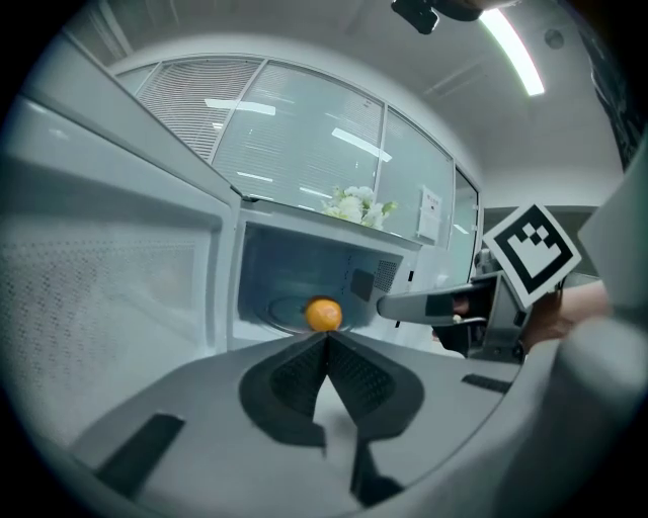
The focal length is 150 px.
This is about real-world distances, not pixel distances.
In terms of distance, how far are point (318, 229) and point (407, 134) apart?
1609 mm

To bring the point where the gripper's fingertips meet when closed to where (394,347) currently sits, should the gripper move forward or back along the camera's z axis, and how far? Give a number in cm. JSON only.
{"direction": "back", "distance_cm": 3.3}

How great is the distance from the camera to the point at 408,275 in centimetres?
28.1

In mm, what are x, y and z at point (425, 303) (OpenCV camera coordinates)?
(88, 39, 117)

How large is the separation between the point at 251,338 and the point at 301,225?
0.19 metres

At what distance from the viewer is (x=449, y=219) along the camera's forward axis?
137.8cm

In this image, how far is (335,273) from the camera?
52.2 centimetres

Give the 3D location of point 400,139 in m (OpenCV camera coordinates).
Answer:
(0.660, -1.048, 1.057)

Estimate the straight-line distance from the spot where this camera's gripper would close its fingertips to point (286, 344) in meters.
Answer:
0.04

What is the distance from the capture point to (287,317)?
12.03 inches

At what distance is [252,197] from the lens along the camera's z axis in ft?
0.61

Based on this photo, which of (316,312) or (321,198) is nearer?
(316,312)

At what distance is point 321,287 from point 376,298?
227 mm

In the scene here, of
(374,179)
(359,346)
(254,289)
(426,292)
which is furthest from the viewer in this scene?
(374,179)

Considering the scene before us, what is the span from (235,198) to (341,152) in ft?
3.35

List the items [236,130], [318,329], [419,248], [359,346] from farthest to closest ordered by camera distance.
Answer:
[236,130] → [419,248] → [318,329] → [359,346]

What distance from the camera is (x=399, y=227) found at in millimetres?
1140

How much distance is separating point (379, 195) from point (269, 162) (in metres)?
0.77

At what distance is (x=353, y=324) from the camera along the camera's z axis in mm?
328

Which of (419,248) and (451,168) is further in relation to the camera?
(451,168)

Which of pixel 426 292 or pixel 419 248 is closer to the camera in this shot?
pixel 426 292

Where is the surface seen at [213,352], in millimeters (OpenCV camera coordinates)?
(-137, 115, 144)

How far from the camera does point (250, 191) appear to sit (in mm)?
769

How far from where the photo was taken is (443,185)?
130.5 centimetres

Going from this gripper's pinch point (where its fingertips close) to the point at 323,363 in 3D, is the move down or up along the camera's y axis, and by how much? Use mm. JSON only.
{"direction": "down", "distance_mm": 21}

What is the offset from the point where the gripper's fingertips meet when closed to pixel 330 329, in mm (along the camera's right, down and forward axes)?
(1, 68, 136)

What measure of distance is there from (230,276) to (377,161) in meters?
1.22
